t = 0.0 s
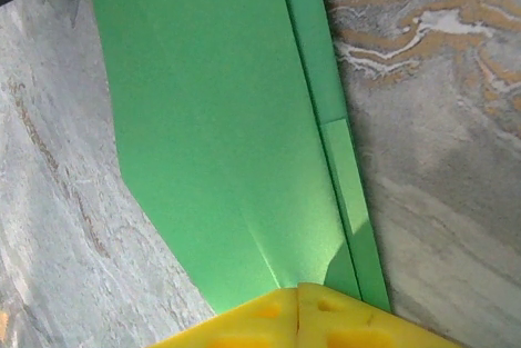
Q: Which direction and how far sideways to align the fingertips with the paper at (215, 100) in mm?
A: 20 mm left
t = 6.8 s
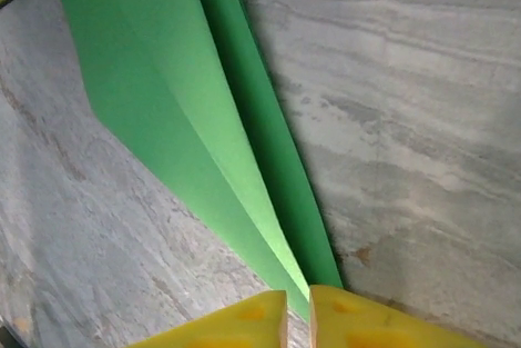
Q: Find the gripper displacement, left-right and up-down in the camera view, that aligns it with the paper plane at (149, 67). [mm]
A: 45 mm left, 37 mm up
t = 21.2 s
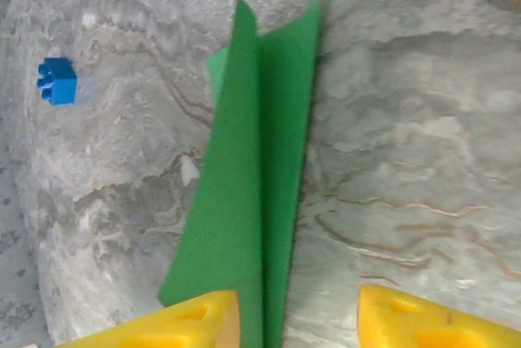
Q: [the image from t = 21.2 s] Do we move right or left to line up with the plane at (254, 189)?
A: left
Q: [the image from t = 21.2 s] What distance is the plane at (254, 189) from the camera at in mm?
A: 173 mm
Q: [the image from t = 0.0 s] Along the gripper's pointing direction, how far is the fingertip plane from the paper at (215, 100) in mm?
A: 30 mm
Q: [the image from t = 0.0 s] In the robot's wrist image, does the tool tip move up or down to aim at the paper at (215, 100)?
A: up
